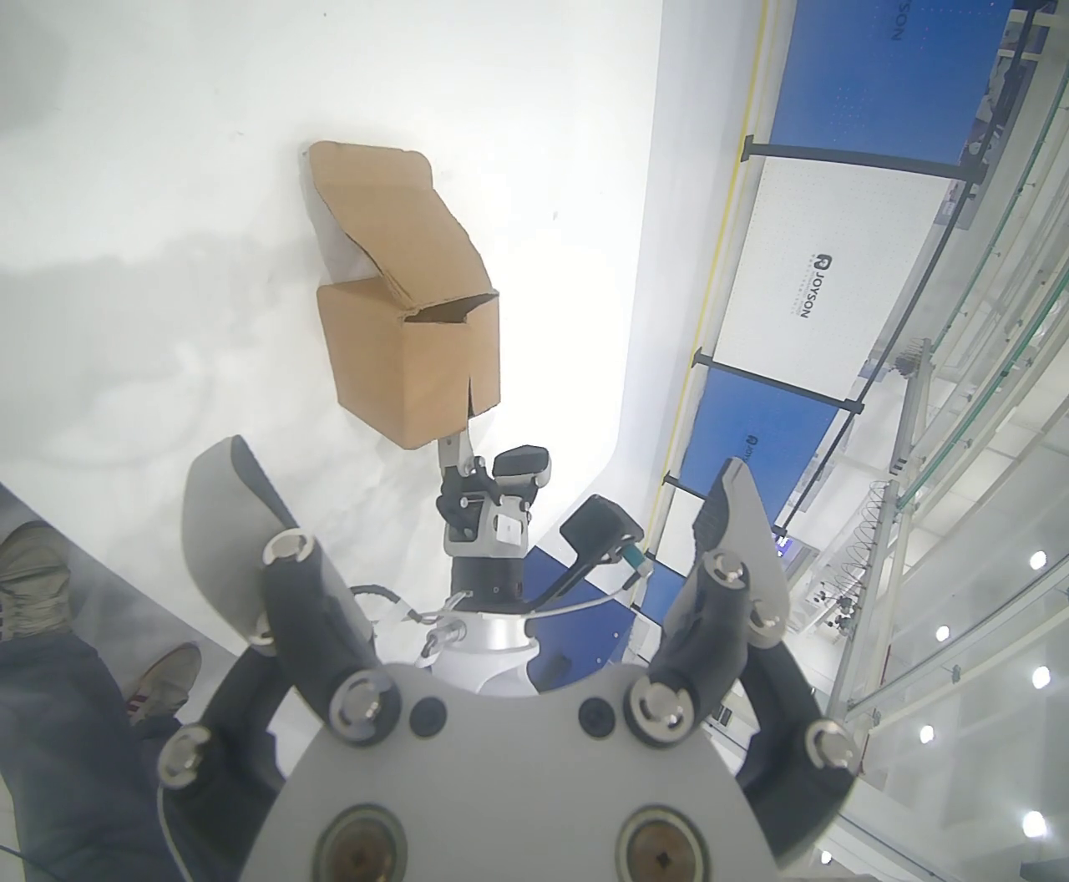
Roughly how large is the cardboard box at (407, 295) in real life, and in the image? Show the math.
Real size ≈ 17.8 cm
Edges: (399, 150), (416, 447)
Size in the image = √((416 - 399)² + (447 - 150)²) = 297 px
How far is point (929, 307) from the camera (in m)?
4.153
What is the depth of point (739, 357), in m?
3.063
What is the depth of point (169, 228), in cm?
17.4
